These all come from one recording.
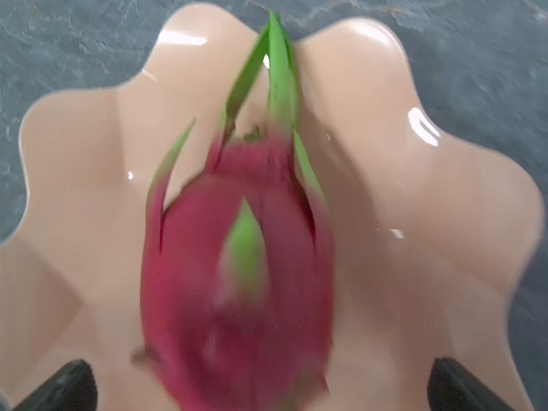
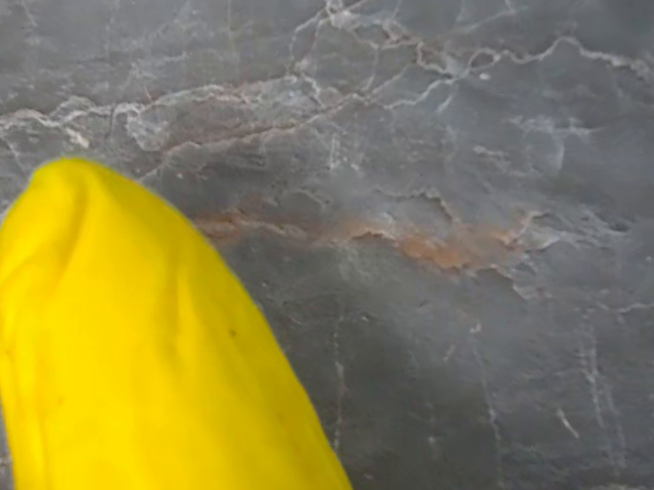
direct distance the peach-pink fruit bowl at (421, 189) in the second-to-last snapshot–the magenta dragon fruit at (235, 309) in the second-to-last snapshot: 11.2 centimeters.
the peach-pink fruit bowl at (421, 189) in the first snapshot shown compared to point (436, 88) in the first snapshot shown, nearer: The peach-pink fruit bowl at (421, 189) in the first snapshot shown.
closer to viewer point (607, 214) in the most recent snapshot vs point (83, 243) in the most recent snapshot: Point (83, 243) in the most recent snapshot.
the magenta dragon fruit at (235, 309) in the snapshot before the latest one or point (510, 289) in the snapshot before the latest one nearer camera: The magenta dragon fruit at (235, 309) in the snapshot before the latest one.
